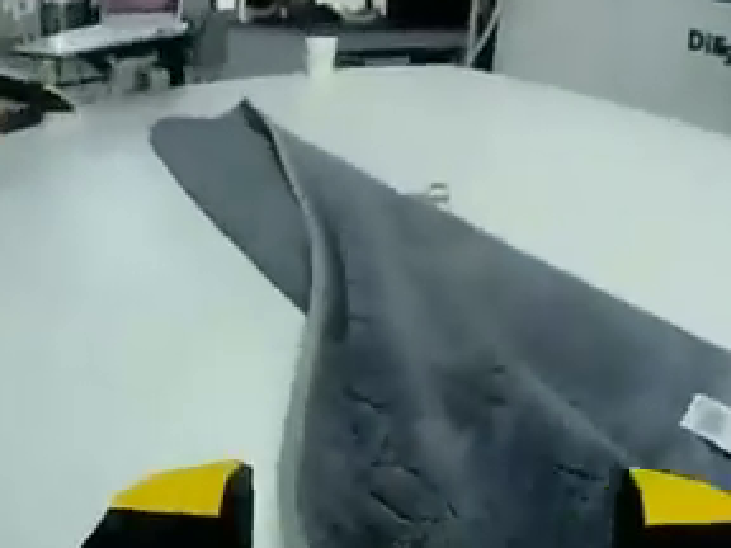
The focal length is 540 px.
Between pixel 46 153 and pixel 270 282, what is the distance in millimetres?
471

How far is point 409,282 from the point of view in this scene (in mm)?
344

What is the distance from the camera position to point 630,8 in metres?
2.330

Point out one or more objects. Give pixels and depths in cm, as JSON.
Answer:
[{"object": "small white label", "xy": [729, 432], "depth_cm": 21.6}, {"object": "towel", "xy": [463, 409], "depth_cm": 23.8}]

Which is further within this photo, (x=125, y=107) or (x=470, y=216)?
(x=125, y=107)

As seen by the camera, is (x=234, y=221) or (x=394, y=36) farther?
(x=394, y=36)

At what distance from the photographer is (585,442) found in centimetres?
20.3

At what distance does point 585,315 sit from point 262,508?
22.5 cm

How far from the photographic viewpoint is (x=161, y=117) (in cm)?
77.8

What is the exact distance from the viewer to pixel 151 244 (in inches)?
15.93

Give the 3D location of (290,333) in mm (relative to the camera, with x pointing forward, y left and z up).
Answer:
(313, 44, -35)

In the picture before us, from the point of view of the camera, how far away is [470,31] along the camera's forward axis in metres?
2.874

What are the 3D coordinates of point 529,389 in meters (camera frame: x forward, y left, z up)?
(0.244, -0.077, -0.056)

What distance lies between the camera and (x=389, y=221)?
0.429m

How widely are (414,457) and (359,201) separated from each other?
289mm

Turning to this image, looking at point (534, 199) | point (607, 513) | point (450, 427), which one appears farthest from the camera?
point (534, 199)

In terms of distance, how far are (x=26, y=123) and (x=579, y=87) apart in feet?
9.048

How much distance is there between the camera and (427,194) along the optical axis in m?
0.496
